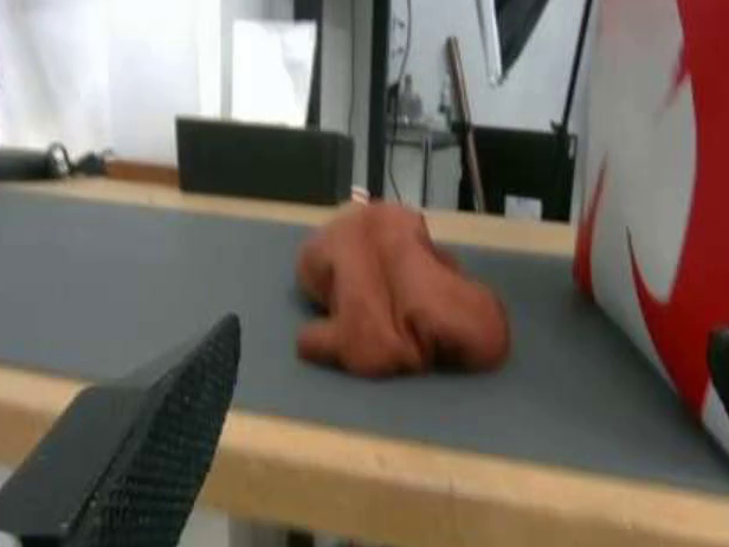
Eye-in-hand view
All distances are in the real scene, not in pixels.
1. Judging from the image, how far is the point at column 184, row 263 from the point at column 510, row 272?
275 millimeters
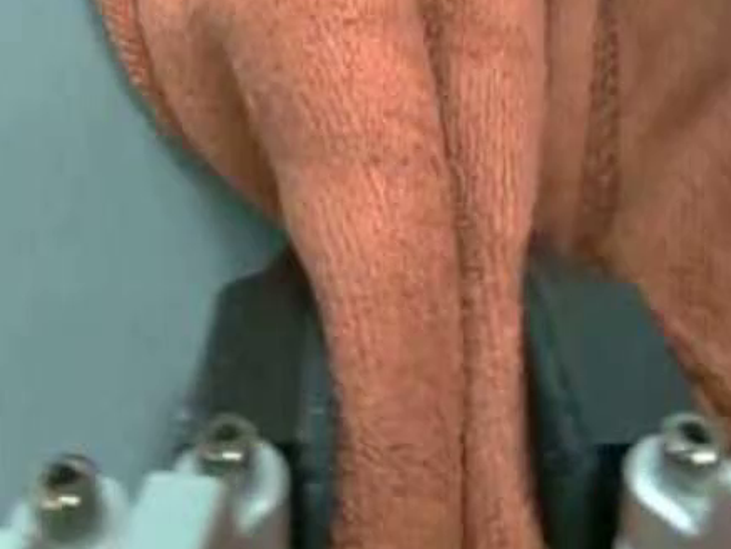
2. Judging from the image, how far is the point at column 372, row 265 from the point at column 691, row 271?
52 millimeters
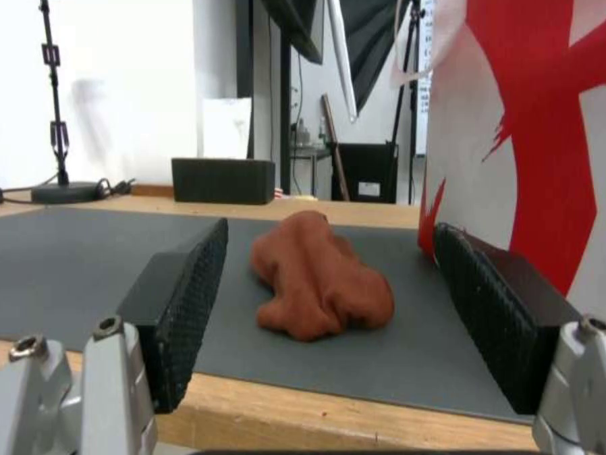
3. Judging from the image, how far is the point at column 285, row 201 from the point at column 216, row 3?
484 millimeters
